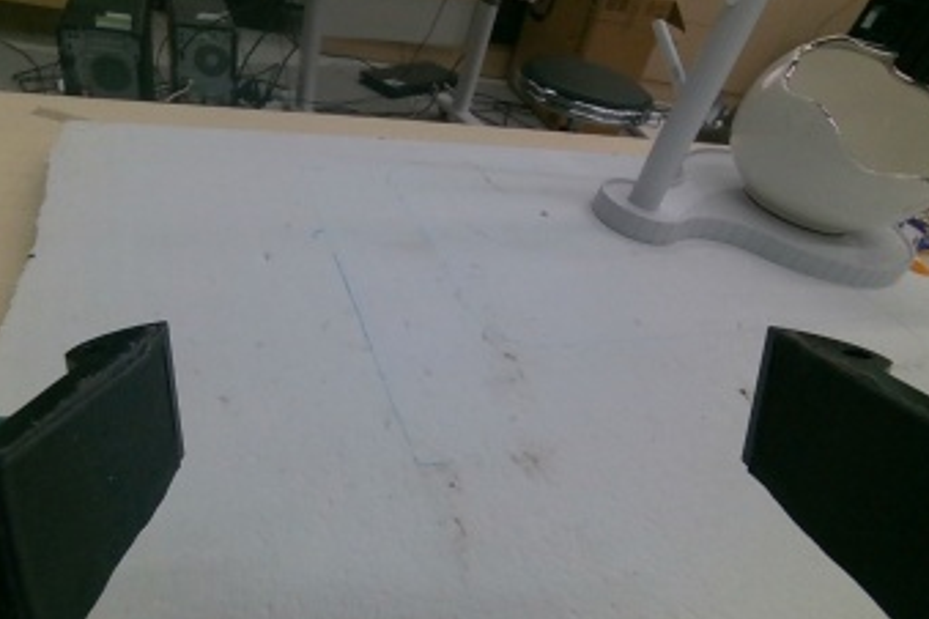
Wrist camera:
In the real world, how wide is the bowl?
Options: 272 mm | 85 mm | 184 mm | 125 mm
125 mm

Distance of the bowl from the lens?
Options: 590 mm | 210 mm | 352 mm
352 mm

